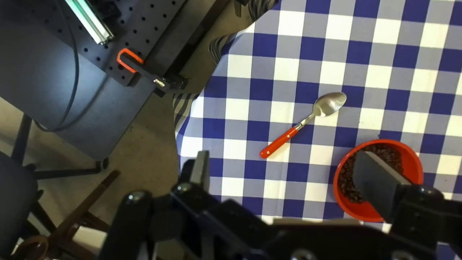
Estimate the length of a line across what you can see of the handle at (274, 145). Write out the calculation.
Actual size ≈ 8.9 cm
Opposite edges: (261, 156), (296, 128)
Apparent size = √((296 - 261)² + (156 - 128)²) = 45 px
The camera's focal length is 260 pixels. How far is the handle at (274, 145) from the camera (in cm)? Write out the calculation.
Distance from the camera = focal length × actual size / apparent size = 260 × 8.9 / 45 = 51.4 cm
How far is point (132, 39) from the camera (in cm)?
46.9
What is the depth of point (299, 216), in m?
0.573
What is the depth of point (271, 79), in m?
0.506
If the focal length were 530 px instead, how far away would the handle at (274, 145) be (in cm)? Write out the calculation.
Distance from the camera = focal length × actual size / apparent size = 530 × 8.9 / 45 = 104.8 cm
